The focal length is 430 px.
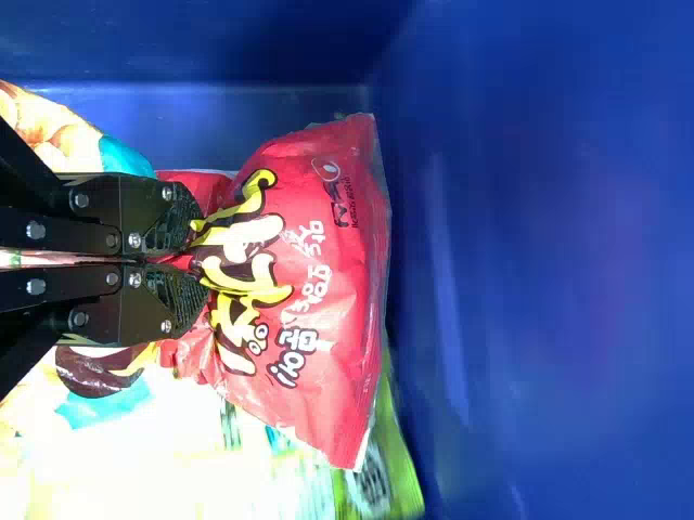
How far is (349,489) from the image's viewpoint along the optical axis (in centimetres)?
25.4

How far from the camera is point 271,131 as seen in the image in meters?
0.276

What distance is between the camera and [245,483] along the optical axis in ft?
0.797

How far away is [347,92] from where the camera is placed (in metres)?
0.287

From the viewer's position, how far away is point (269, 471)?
0.805ft

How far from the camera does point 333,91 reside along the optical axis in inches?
11.30

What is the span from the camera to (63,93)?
264mm

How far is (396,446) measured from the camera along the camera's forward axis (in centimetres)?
26.2
